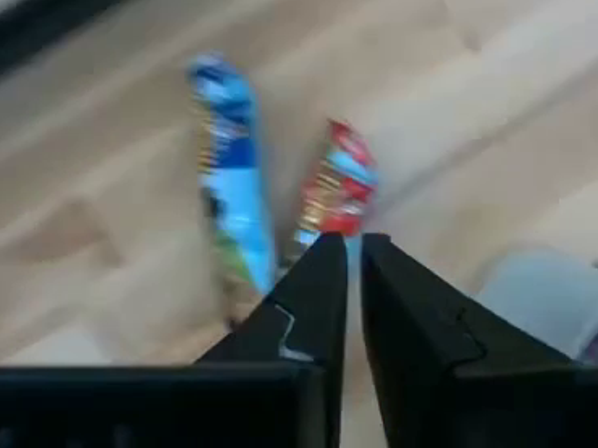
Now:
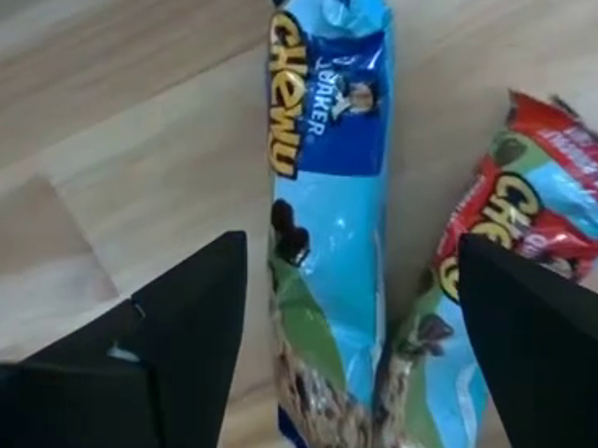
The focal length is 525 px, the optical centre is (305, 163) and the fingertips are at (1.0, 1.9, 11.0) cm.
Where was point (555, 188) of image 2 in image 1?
[348, 165]
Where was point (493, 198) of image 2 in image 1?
[321, 174]
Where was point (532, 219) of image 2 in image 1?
[340, 182]
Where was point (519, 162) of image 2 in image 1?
[330, 154]
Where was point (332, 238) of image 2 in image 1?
[236, 203]
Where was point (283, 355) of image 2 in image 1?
[220, 274]
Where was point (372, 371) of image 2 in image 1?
[265, 272]
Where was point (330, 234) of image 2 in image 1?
[235, 201]
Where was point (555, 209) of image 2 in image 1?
[349, 175]
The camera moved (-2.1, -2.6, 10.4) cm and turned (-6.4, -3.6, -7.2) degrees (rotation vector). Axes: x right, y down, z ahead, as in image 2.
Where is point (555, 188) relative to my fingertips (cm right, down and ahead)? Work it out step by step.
Same point in image 1: (348, 165)
Lens distortion: small
Without the rotation = (348, 165) rotated by (6.4, 3.6, 7.2) degrees = (385, 114)
Parallax in x = 385 - 555 = -170 px
Pixels from centre = 385 - 305 = 80 px
Depth = (focal length * move right - pixels from centre * move ahead) / parallax = (525 * (-2.1) - 80 * 10.4) / (-170) = (-1102.5 - 832) / (-170) = -1934.5 / (-170) = 11.4 cm
Right of the camera = (x - centre x) * depth / focal length = (555 - 305) * 11.4 / 525 = 5.4 cm
Down from the camera = (y - centre y) * depth / focal length = (188 - 163) * 11.4 / 525 = 0.5 cm
From the fingertips = (right, down, depth) - fingertips = (5.4, 0.5, 11.4) - (1.0, 1.9, 11.0) = (4.4, -1.4, 0.4) cm
Would closing now pinch that exact spot? maybe
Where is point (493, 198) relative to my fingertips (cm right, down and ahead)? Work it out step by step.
Same point in image 1: (321, 174)
Lens distortion: small
Without the rotation = (321, 174) rotated by (6.4, 3.6, 7.2) degrees = (356, 119)
Parallax in x = 356 - 493 = -137 px
Pixels from centre = 356 - 305 = 51 px
Depth = (focal length * move right - pixels from centre * move ahead) / parallax = (525 * (-2.1) - 51 * 10.4) / (-137) = (-1102.5 - 530.4) / (-137) = -1632.9 / (-137) = 11.9 cm
Right of the camera = (x - centre x) * depth / focal length = (493 - 305) * 11.9 / 525 = 4.3 cm
Down from the camera = (y - centre y) * depth / focal length = (198 - 163) * 11.9 / 525 = 0.8 cm
From the fingertips = (right, down, depth) - fingertips = (4.3, 0.8, 11.9) - (1.0, 1.9, 11.0) = (3.3, -1.1, 0.9) cm
Would closing now pinch that exact spot? maybe
